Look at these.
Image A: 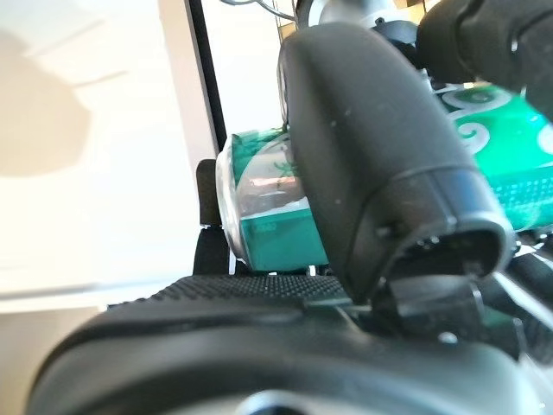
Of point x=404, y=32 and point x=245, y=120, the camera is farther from point x=245, y=120.
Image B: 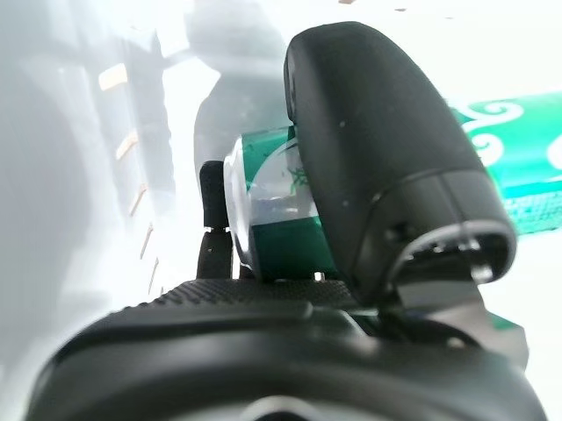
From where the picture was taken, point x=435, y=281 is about 51 millimeters away.
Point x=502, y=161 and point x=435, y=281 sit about 57 millimeters from each other.
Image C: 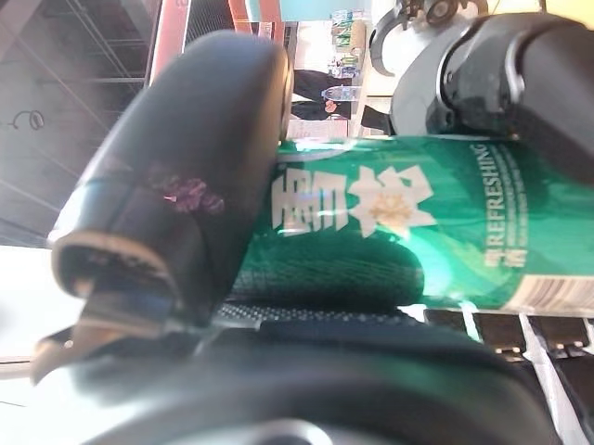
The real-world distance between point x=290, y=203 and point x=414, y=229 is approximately 32 millimeters.
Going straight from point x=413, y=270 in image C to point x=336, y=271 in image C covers 20 millimeters.
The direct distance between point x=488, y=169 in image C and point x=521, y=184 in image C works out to 8 millimeters.
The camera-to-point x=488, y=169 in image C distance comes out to 72 millimeters.
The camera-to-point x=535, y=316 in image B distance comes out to 200 millimeters.
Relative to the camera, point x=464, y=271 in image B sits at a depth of 51 millimeters.
